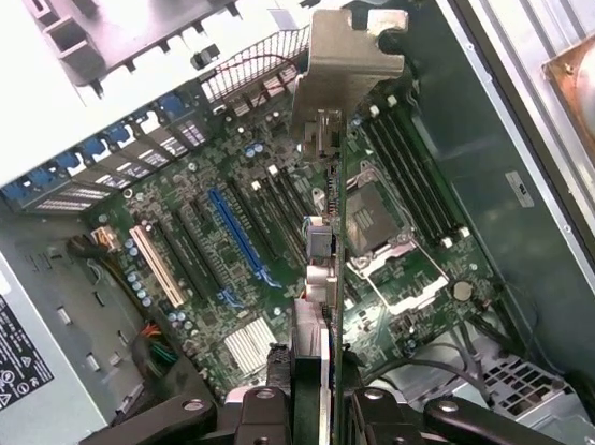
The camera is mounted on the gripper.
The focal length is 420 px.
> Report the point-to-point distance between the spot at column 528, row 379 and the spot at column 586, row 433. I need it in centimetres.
Approx. 7.9 centimetres.
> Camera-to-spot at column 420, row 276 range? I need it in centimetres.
Approx. 42.9 centimetres.
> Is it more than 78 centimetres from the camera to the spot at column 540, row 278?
No.
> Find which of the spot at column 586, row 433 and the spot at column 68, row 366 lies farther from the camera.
The spot at column 586, row 433.
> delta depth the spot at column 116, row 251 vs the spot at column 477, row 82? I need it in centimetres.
Approx. 12.0 centimetres.
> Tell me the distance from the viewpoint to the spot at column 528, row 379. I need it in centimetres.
Approx. 39.7 centimetres.
